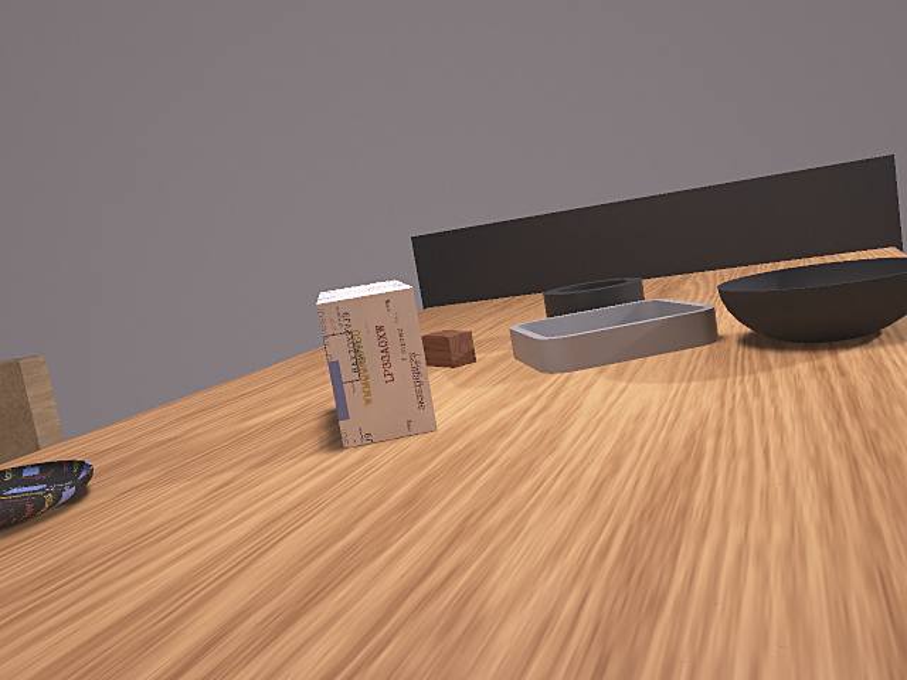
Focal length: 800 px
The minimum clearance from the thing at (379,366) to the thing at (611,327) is 109 millimeters.
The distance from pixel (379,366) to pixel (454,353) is 259 millimeters.
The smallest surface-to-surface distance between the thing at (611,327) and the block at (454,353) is 38 millimeters.
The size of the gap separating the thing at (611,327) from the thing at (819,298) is 13 millimeters.
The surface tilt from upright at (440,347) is 0°.
